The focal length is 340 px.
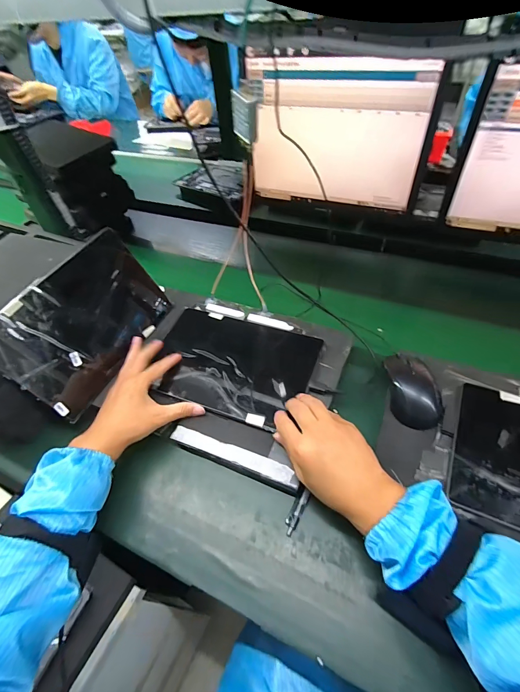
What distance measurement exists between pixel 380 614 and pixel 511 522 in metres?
0.165

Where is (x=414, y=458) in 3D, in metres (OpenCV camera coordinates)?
(0.190, 0.139, 0.415)

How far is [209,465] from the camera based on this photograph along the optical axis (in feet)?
1.499

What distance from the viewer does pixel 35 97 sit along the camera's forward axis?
4.943 ft

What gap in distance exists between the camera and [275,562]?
1.244 feet

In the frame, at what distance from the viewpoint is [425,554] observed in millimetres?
290

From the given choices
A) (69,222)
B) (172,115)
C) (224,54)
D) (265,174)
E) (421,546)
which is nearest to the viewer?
(421,546)

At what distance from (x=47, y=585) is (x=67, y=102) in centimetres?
199.9

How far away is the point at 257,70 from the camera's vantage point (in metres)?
0.633

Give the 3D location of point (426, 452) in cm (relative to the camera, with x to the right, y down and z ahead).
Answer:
(20.5, 13.2, 41.6)

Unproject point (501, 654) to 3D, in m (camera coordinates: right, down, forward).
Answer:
(0.173, 0.222, 0.242)

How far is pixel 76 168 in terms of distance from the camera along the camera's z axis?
2.327 feet

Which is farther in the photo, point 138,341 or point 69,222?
point 69,222

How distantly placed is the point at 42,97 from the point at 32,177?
4.585 feet

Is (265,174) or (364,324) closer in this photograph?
(364,324)

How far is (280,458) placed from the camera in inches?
16.94

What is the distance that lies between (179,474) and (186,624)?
1.602 ft

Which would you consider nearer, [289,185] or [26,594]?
[26,594]

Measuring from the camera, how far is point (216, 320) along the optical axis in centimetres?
57.9

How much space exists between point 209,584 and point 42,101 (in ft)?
6.644

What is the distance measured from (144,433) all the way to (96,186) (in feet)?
2.022

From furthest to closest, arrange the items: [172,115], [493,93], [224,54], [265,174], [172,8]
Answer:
1. [172,115]
2. [224,54]
3. [265,174]
4. [493,93]
5. [172,8]

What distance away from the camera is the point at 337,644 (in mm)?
331
